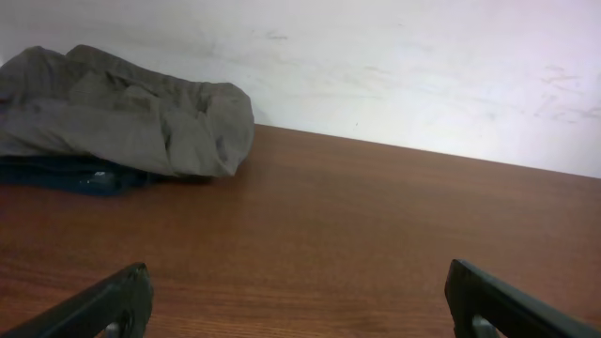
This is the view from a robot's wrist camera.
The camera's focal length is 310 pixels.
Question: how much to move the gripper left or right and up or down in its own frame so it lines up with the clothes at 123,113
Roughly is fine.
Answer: The gripper should go 23 centimeters to the left and 3 centimeters down.

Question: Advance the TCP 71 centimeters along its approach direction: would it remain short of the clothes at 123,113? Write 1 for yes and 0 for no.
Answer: 0

